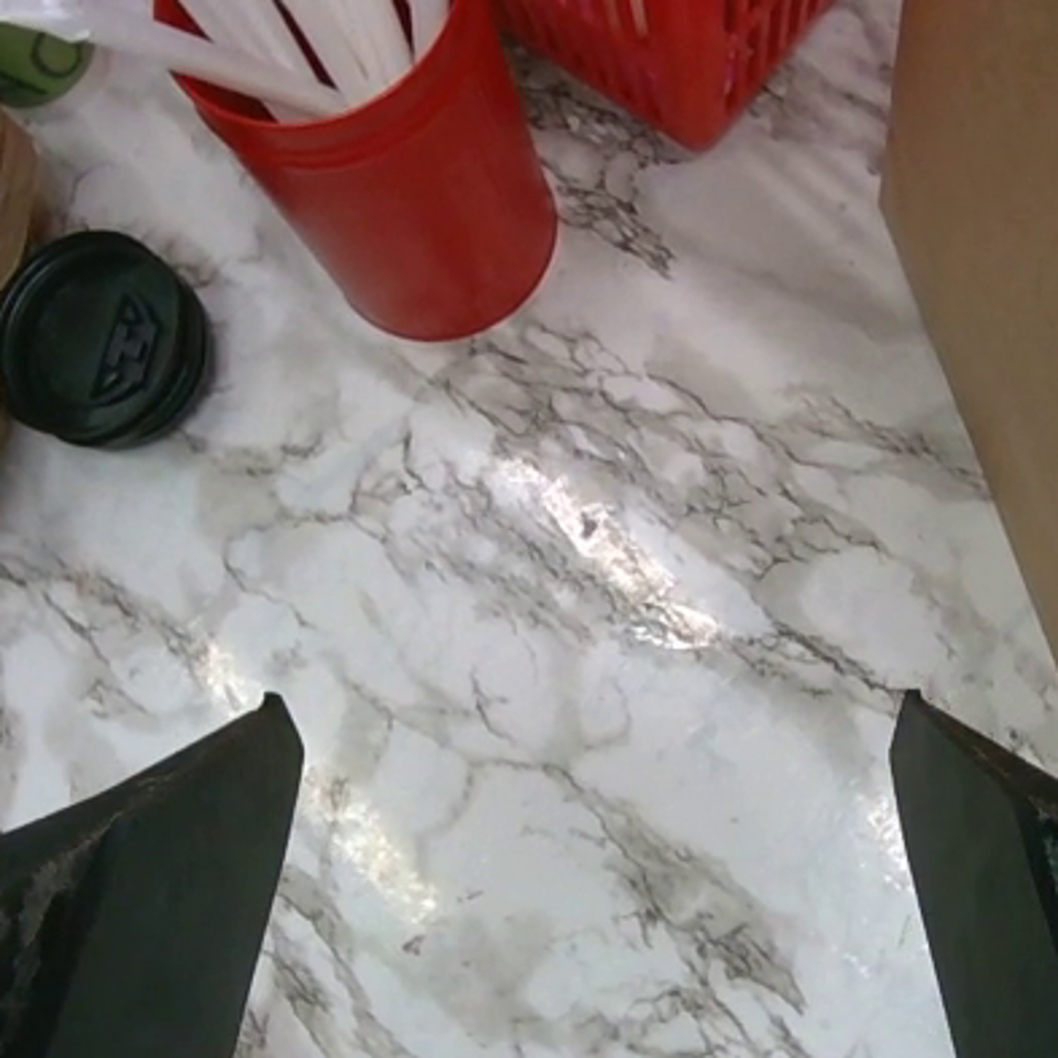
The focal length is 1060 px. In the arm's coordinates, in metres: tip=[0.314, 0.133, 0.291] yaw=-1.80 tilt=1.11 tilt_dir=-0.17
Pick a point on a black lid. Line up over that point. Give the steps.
Black lid: pixel (98, 343)
Where the gripper would land: (696, 814)
Gap right in the picture ≈ -0.257 m
Gap up in the picture ≈ 0.204 m
Picture right, in the arm's axes = (cos(yaw), sin(yaw)) = (cos(-1.80), sin(-1.80)) = (-0.227, -0.974)
Picture up, in the arm's axes = (-sin(yaw), cos(yaw)) = (0.974, -0.227)
Move = gap right × picture right + gap up × picture up = -0.257 × (-0.227, -0.974) + 0.204 × (0.974, -0.227) = (0.257, 0.204) m
New position = tip + move = (0.314, 0.133) + (0.257, 0.204) = (0.571, 0.337) m
Distance to move = √(0.257² + 0.204²) = 0.328 m
Lined up before the move (within 0.02 m)? 0.328 ≥ 0.02, so no
